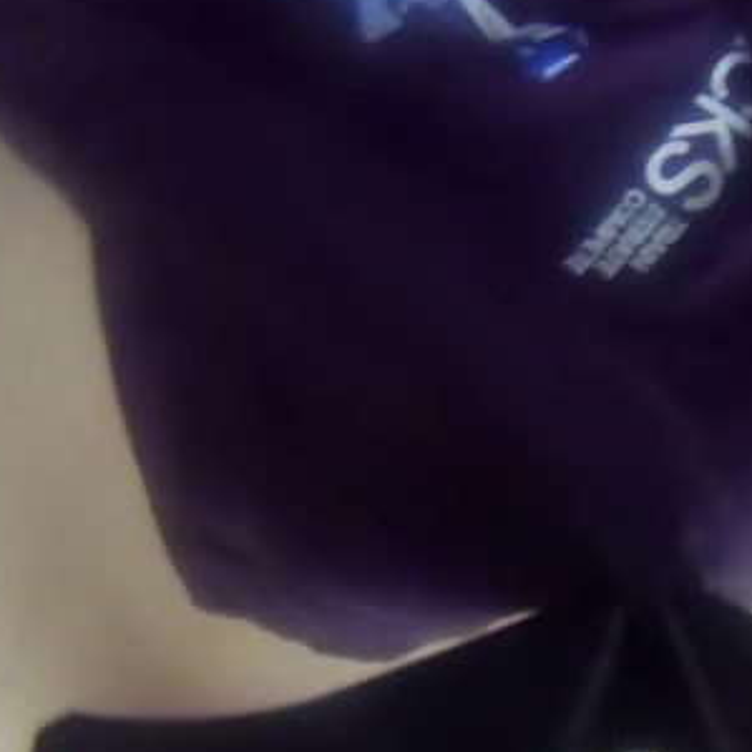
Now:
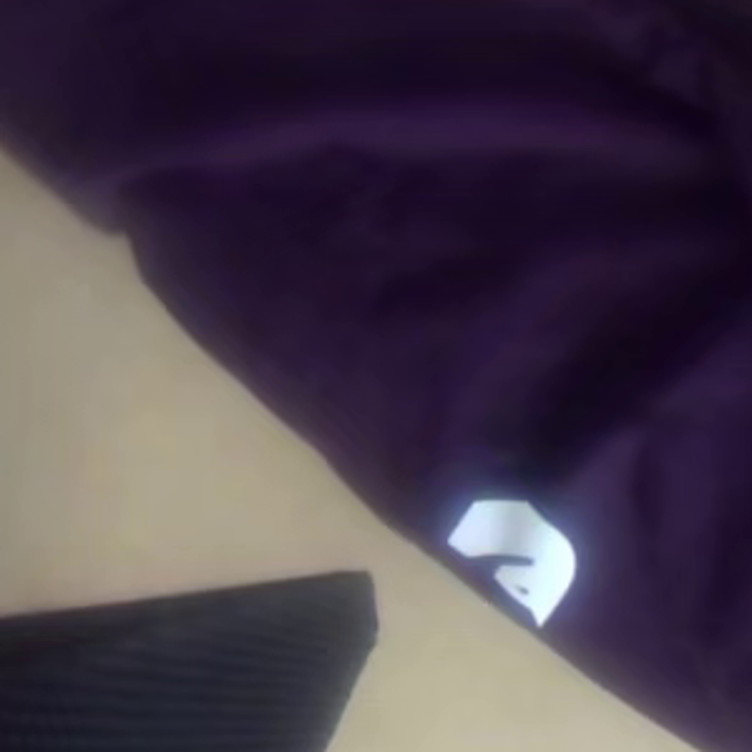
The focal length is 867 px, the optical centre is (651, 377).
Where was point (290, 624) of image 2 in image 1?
on the gripper
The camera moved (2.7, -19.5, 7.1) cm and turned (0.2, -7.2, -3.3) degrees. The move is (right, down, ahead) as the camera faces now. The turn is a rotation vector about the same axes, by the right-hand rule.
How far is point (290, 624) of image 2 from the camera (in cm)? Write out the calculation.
Same point in image 1: it moves with the camera, so can't triangulate
Depth ~ 8.3 cm
